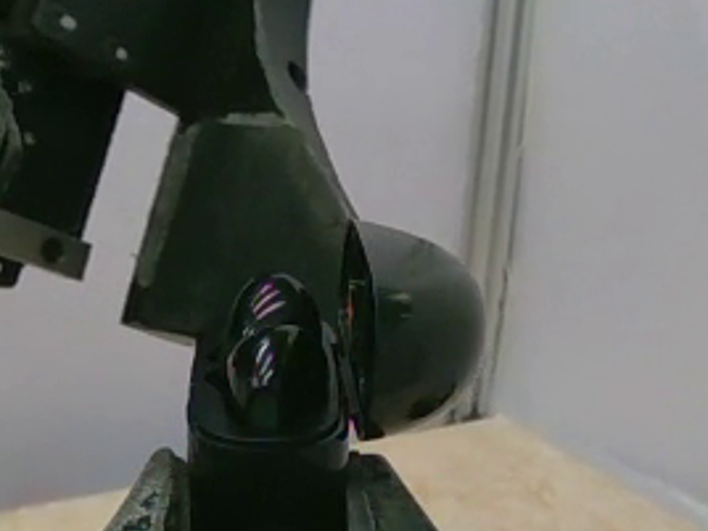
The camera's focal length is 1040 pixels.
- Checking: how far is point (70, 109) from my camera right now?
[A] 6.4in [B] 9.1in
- B
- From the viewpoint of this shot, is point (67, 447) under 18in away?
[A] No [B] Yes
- A
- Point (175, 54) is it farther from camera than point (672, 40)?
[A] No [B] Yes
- A
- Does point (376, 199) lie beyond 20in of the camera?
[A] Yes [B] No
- A
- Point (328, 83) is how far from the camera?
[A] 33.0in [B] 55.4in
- A
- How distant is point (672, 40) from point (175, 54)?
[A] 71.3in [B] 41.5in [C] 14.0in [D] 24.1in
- D
